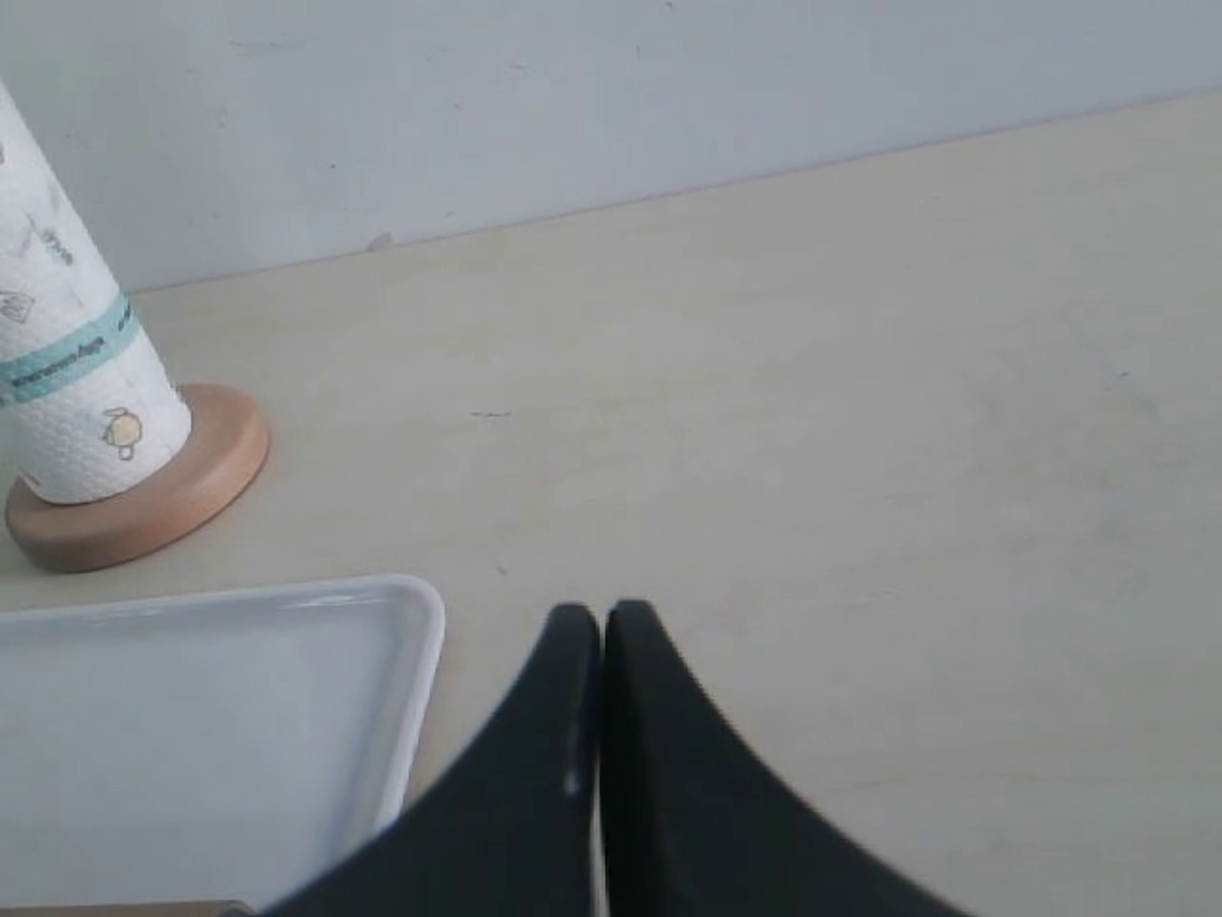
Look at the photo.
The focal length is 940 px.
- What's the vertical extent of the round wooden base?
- 0.022m
